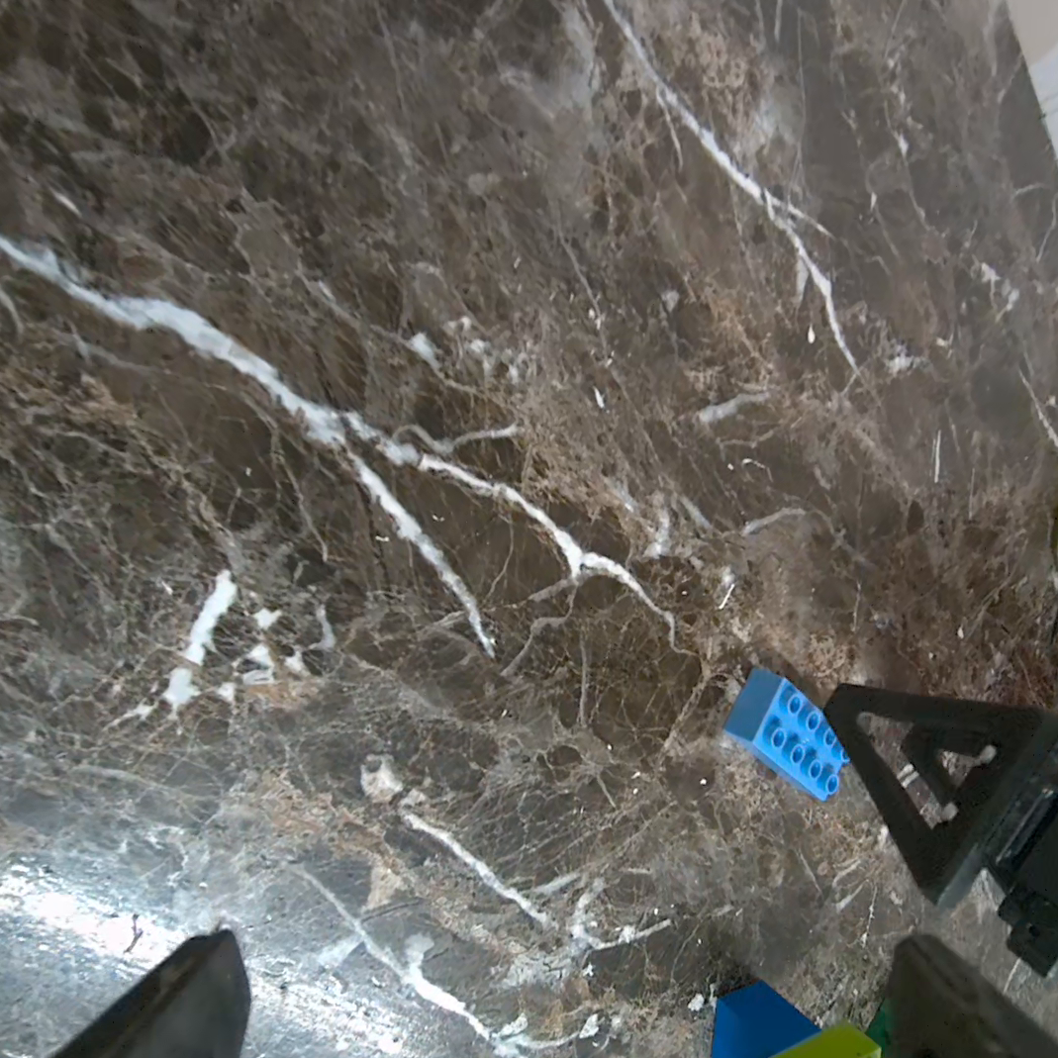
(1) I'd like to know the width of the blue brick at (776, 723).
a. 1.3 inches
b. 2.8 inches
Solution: a. 1.3 inches
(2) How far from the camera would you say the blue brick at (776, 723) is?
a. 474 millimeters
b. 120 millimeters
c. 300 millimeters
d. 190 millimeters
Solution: c. 300 millimeters
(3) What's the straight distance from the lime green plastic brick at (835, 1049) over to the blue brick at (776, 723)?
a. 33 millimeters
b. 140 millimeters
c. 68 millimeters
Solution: b. 140 millimeters
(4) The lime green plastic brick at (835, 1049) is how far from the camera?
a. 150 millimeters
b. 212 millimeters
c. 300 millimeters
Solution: c. 300 millimeters
